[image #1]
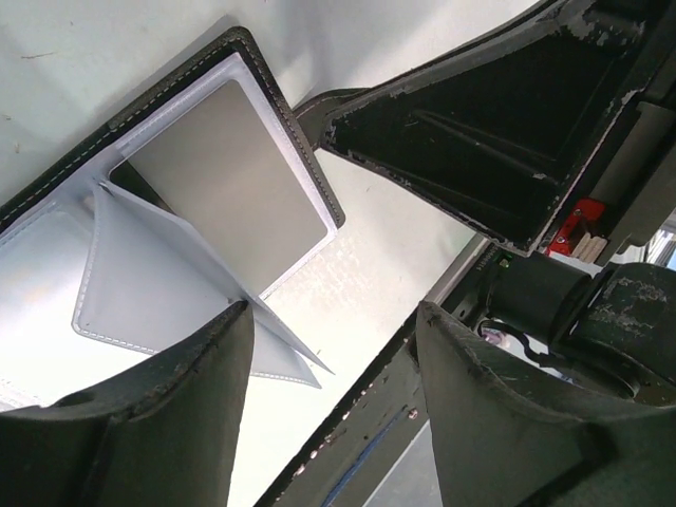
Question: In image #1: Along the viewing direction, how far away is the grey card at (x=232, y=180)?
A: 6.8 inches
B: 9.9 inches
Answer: A: 6.8 inches

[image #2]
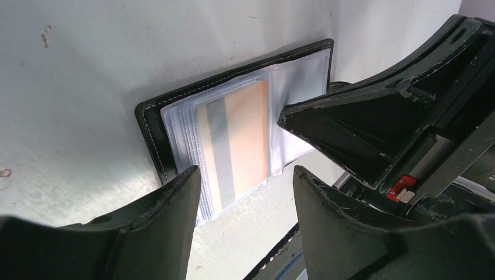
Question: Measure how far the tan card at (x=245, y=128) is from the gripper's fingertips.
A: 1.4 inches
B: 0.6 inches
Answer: A: 1.4 inches

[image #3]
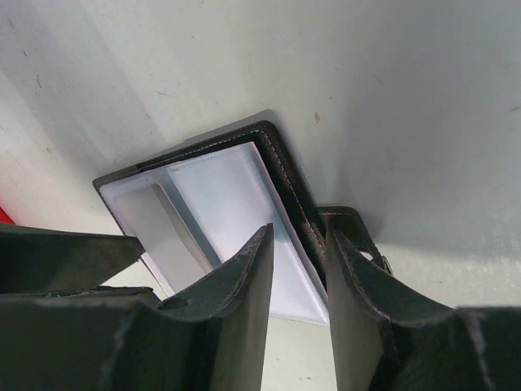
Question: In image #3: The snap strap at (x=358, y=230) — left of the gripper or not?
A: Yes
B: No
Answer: B: No

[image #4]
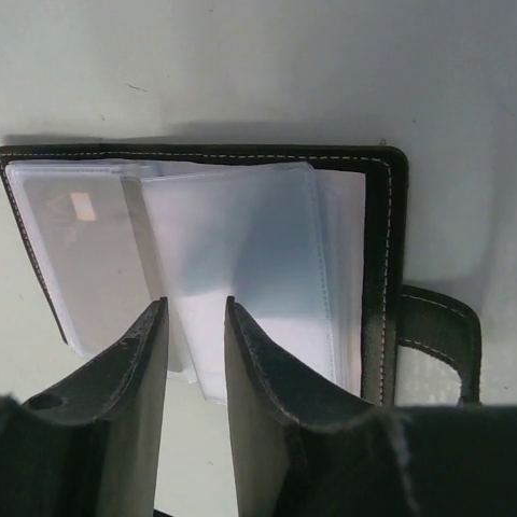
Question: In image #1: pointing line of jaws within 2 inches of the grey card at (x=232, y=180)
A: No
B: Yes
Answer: B: Yes

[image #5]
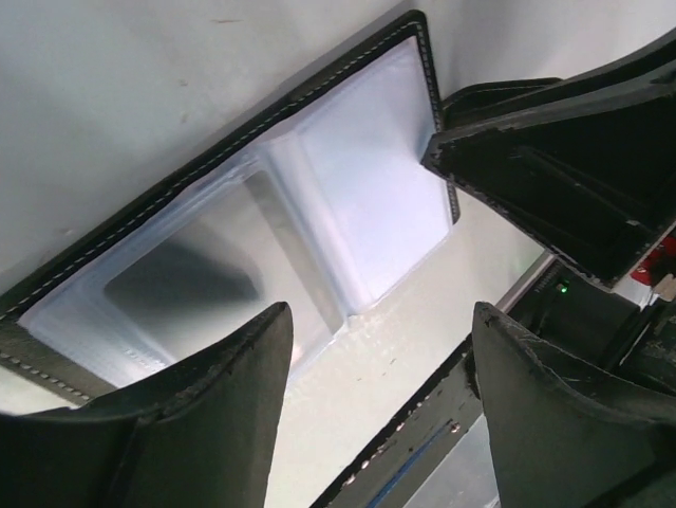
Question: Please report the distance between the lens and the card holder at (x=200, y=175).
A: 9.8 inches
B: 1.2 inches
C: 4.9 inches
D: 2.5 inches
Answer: C: 4.9 inches

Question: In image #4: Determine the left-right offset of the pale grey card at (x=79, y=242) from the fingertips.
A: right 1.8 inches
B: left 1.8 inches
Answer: B: left 1.8 inches

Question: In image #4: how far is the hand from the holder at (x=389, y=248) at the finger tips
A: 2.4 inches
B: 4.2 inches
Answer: A: 2.4 inches

